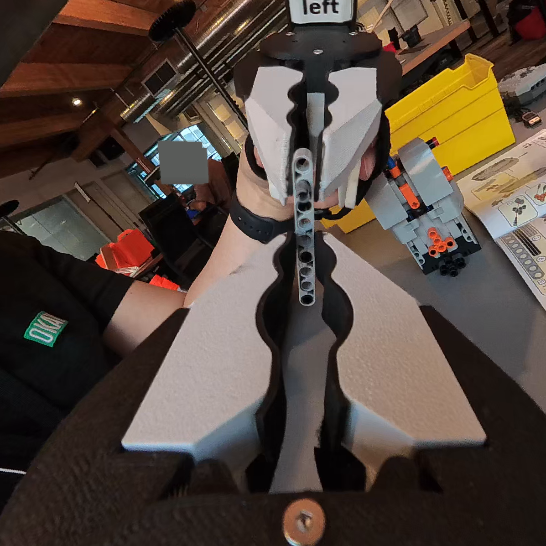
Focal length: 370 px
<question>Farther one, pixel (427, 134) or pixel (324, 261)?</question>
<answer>Pixel (427, 134), by depth.</answer>
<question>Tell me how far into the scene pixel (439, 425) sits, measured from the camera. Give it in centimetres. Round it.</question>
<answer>It's 6 centimeters away.</answer>
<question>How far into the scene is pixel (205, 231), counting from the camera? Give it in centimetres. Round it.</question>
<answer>About 343 centimeters from the camera.</answer>
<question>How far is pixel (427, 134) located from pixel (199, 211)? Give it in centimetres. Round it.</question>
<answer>Close to 308 centimeters.</answer>
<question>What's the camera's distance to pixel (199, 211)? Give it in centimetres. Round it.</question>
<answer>The depth is 340 centimeters.</answer>
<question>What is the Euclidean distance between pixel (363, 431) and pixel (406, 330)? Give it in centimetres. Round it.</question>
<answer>3 centimeters</answer>
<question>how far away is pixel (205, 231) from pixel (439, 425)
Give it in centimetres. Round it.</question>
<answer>Best guess: 345 centimeters.</answer>
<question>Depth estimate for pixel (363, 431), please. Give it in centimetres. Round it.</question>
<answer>Around 7 centimeters.</answer>
